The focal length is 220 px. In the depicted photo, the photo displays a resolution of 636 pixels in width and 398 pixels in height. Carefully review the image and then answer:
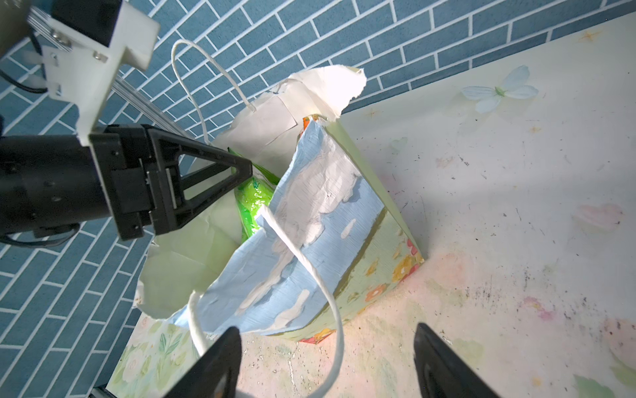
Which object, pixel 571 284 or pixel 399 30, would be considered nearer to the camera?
pixel 571 284

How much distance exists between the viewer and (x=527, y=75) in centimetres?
40.5

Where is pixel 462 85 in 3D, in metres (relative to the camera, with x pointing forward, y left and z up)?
(0.465, -0.295, 0.234)

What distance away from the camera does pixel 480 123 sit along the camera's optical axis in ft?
1.330

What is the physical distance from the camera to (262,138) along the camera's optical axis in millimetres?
291

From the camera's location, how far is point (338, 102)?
20.0cm

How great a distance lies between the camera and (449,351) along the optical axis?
2.82 inches

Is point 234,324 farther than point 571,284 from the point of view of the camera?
No

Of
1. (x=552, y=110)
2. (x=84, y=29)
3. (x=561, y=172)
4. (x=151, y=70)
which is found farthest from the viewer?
(x=151, y=70)

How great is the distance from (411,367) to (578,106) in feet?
1.436

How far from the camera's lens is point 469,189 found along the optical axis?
0.360 meters

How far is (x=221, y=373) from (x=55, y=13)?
7.76 inches

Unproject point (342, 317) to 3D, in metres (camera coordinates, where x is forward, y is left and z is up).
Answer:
(0.291, -0.028, -0.134)

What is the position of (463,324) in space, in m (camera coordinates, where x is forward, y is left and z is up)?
(0.283, -0.181, -0.140)

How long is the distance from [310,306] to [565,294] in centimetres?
29.0

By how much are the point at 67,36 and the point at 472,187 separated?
45.7 cm

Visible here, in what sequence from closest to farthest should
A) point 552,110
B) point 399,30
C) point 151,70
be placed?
point 552,110 < point 399,30 < point 151,70

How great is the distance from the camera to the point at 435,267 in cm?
33.0

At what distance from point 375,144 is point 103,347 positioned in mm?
894

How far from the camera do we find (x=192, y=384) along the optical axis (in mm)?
61

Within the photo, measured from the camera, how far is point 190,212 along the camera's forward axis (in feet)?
0.603

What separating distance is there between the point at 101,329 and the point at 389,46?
101.1 cm

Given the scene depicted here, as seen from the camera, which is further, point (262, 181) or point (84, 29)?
point (262, 181)
